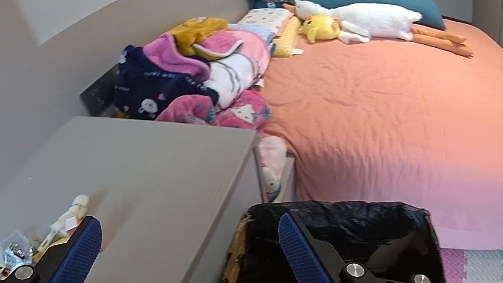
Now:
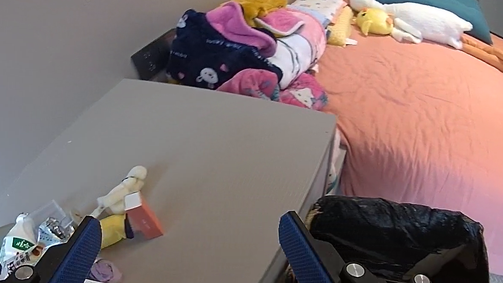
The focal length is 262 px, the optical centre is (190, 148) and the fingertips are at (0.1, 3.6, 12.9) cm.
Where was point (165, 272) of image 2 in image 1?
[106, 281]
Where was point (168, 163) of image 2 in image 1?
[107, 190]
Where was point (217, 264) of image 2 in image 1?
[145, 272]
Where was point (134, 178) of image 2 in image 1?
[77, 205]
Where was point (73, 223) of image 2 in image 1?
[33, 248]
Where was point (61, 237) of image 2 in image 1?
[23, 258]
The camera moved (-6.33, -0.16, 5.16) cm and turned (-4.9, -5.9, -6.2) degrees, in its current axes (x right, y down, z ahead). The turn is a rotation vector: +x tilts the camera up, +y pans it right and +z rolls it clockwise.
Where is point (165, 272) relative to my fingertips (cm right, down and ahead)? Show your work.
Same point in image 1: (106, 281)
Lens distortion: too large to triangulate
Depth: about 25.0 cm
Right of the camera: about -2.6 cm
Down from the camera: about 12.8 cm
Offset = (right, down, depth) - fingertips = (-2.6, 12.8, 25.0) - (0.1, 3.6, 12.9) = (-2.7, 9.2, 12.1) cm
Would the fingertips close on that exact spot? no
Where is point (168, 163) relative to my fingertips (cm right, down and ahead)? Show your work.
Same point in image 1: (107, 190)
Lens distortion: too large to triangulate
Depth: about 36.2 cm
Right of the camera = (x - centre x) * depth / focal length = (168 - 190) * 36.2 / 262 = -3.0 cm
Down from the camera = (y - centre y) * depth / focal length = (163 - 148) * 36.2 / 262 = 2.1 cm
Offset = (right, down, depth) - fingertips = (-3.0, 2.1, 36.2) - (0.1, 3.6, 12.9) = (-3.1, -1.5, 23.3) cm
Would the fingertips close on that exact spot? no
